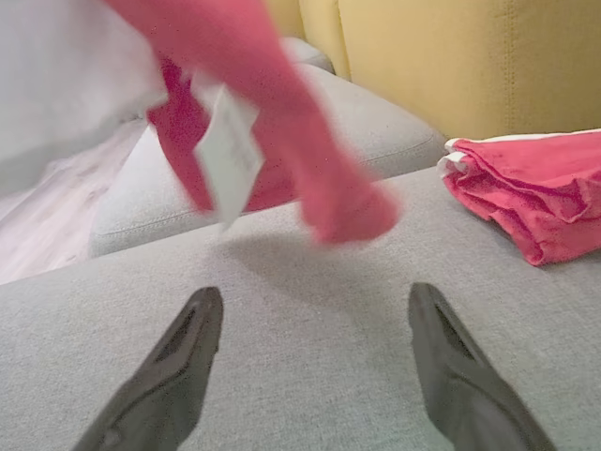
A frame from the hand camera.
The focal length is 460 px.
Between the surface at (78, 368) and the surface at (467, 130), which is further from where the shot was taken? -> The surface at (467, 130)
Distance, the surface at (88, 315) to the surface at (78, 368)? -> 6.3 centimeters
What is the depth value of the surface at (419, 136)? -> 66.8 centimeters
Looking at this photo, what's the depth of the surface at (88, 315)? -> 32.7 centimeters
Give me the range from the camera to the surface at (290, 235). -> 36.7 centimeters
